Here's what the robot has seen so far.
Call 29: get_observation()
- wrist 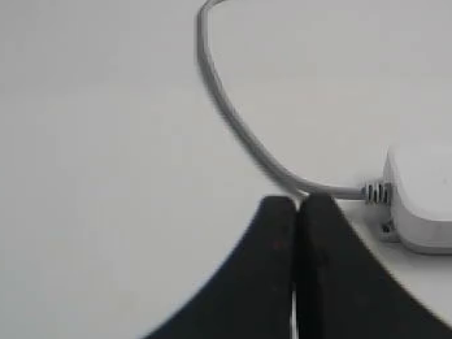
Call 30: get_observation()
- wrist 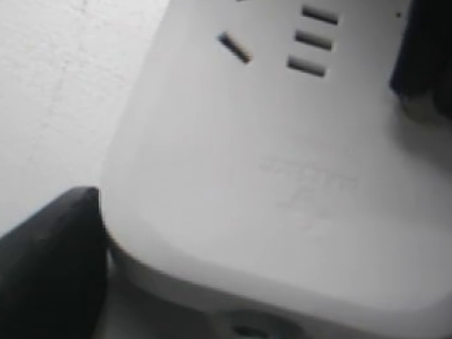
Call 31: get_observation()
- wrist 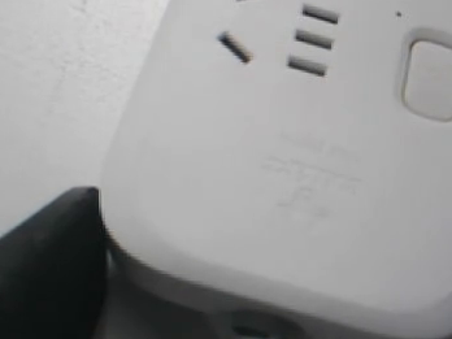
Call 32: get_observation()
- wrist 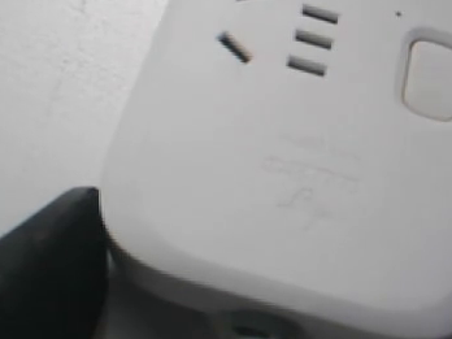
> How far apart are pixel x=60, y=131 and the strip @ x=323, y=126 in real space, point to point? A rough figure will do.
60 mm
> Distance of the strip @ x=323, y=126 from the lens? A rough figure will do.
104 mm
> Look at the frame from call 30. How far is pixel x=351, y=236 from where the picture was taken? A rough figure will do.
99 mm
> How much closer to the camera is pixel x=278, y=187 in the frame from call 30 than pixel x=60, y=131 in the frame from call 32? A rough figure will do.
37 mm
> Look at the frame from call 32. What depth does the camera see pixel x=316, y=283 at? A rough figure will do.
96 mm
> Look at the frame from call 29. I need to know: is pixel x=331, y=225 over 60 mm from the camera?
Yes
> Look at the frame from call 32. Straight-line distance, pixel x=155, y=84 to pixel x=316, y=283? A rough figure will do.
41 mm
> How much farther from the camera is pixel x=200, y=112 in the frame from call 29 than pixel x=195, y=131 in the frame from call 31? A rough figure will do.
352 mm
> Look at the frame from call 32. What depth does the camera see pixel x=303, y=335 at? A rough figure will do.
104 mm
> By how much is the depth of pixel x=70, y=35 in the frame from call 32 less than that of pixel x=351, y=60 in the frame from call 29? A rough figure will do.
356 mm
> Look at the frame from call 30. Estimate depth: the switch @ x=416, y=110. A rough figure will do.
106 mm
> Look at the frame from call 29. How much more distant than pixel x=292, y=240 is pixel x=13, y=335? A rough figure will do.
230 mm
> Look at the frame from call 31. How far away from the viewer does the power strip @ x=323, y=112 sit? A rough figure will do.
112 mm
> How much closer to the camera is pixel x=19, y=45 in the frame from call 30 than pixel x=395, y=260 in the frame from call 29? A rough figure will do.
198 mm
